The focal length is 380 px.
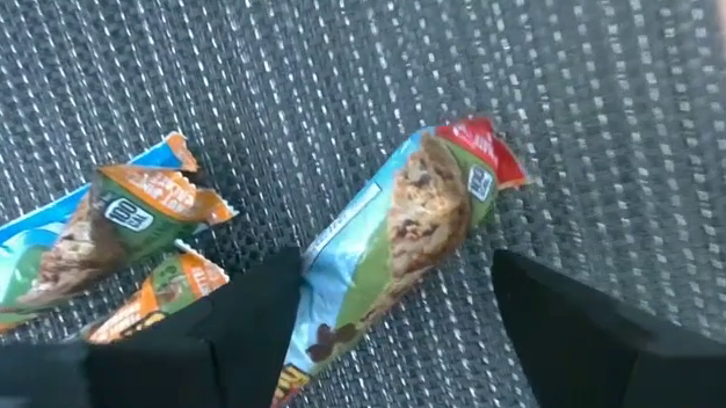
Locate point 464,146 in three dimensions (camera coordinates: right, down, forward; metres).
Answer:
(0.027, -0.015, 0.101)

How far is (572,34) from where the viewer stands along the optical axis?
4.24 inches

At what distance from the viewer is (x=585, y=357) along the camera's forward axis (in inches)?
2.71

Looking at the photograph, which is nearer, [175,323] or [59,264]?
[175,323]

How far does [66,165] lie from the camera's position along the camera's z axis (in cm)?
13.5

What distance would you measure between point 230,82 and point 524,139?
0.10m

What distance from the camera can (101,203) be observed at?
0.10 meters

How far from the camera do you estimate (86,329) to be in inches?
4.51

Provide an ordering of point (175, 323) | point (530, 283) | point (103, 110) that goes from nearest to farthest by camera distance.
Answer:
point (175, 323), point (530, 283), point (103, 110)

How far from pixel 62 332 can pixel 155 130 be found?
0.09m

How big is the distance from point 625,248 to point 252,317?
0.364ft

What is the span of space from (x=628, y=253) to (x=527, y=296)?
0.170 feet

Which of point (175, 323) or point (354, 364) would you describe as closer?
point (175, 323)

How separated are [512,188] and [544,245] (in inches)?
0.82

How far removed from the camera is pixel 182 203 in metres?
0.11

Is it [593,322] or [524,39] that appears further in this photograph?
[524,39]

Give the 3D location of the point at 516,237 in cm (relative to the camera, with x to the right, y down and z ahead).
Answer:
(4.8, 1.0, 11.8)

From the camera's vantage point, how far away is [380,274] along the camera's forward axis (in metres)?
0.10

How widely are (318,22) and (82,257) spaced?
10.0 centimetres

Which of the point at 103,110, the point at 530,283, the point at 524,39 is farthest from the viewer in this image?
the point at 103,110

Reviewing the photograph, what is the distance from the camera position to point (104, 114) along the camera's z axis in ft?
0.43

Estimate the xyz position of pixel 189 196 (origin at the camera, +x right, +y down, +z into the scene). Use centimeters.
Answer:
(-5.2, -0.2, 11.3)

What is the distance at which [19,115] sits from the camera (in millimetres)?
135
